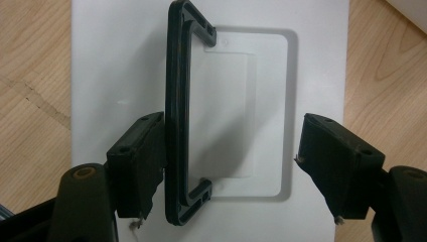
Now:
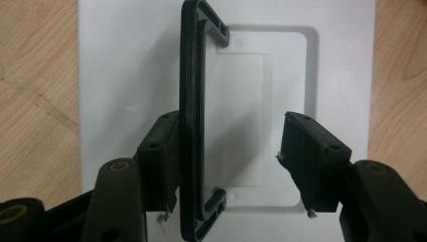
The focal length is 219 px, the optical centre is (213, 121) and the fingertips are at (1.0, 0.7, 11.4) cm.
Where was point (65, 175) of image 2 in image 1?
[55, 168]
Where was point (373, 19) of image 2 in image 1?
[346, 25]
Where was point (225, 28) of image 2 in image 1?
[211, 29]
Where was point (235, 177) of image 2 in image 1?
[220, 169]
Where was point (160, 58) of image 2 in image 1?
[149, 56]
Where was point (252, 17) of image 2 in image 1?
[237, 19]
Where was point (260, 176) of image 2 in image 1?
[244, 168]
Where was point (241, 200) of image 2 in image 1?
[226, 190]
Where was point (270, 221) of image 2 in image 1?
[253, 210]
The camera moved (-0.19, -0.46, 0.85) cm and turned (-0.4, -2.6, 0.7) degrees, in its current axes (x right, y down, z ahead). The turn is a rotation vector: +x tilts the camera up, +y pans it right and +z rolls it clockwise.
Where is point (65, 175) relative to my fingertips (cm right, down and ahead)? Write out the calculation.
In image 1: (55, 168)
Lens distortion: small
Corrected for the turn = (55, 168) rotated by (0.4, 2.6, -0.7) degrees = (70, 167)
Parallax in y = 167 - 175 = -8 px, too small to triangulate
Depth ≈ 16.2 cm
Right of the camera = (x - centre x) · depth / focal length = (65 - 213) · 16.2 / 219 = -10.9 cm
Down from the camera = (y - centre y) · depth / focal length = (175 - 121) · 16.2 / 219 = 4.0 cm
Offset = (right, down, depth) - fingertips = (-10.9, 4.0, 16.2) - (1.0, 0.7, 11.4) = (-11.9, 3.3, 4.8) cm
If I closed now, would that point be between the fingertips? no
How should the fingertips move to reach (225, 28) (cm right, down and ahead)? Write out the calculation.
In image 1: (211, 29)
Lens distortion: small
Corrected for the turn = (211, 29) rotated by (0.4, 2.6, -0.7) degrees = (220, 27)
Parallax in x = 220 - 225 = -5 px, too small to triangulate
Depth ≈ 10.9 cm
Right of the camera = (x - centre x) · depth / focal length = (225 - 213) · 10.9 / 219 = 0.6 cm
Down from the camera = (y - centre y) · depth / focal length = (28 - 121) · 10.9 / 219 = -4.6 cm
Offset = (right, down, depth) - fingertips = (0.6, -4.6, 10.9) - (1.0, 0.7, 11.4) = (-0.4, -5.3, -0.5) cm
If I closed now, would that point be between the fingertips? no
